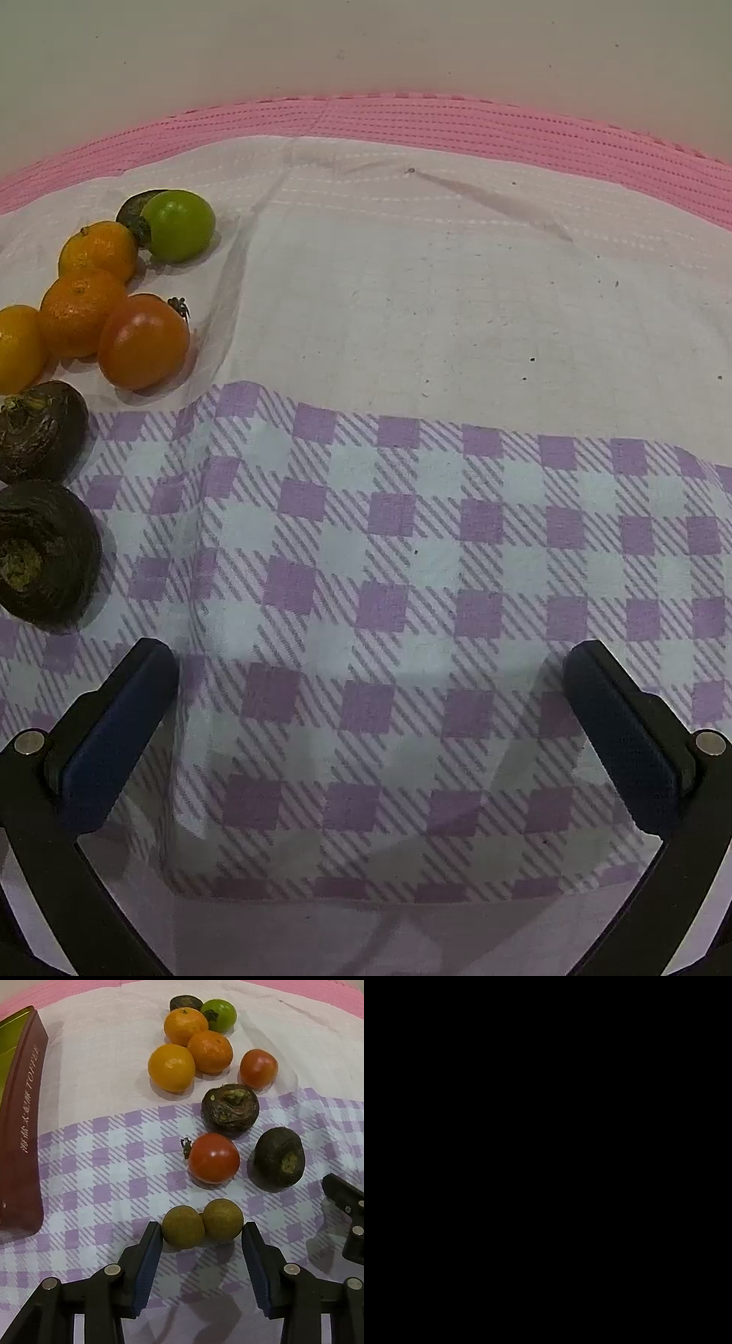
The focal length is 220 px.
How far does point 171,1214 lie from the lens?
12.0 centimetres

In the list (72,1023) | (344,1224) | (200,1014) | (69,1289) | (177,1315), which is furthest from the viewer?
(72,1023)

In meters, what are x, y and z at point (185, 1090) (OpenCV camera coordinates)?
(0.002, -0.057, 0.171)

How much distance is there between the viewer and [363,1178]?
152 millimetres

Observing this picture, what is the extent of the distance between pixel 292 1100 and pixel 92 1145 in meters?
0.165

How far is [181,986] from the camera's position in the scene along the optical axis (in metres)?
0.236

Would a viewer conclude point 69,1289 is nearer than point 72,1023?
Yes

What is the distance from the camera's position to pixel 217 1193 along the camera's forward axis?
5.64 inches

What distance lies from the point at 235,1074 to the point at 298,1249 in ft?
0.495

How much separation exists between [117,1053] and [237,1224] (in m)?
0.180

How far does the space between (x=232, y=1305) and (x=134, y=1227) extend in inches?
3.17

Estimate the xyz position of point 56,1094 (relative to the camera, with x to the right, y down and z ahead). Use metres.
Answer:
(-0.112, -0.061, 0.168)

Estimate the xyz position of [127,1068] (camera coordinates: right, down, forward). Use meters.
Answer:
(-0.049, -0.082, 0.178)

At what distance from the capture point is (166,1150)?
15.2cm

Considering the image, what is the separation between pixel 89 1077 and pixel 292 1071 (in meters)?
0.182

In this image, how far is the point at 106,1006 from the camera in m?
0.218

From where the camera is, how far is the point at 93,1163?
146 mm

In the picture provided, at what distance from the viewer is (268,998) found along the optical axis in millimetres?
230

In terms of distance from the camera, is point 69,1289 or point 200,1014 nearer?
point 69,1289

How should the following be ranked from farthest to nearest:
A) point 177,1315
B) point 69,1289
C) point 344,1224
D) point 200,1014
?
1. point 200,1014
2. point 344,1224
3. point 177,1315
4. point 69,1289

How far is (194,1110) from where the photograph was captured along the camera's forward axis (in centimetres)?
16.4

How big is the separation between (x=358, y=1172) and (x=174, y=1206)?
16.5cm

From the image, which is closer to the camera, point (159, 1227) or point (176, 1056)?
point (159, 1227)
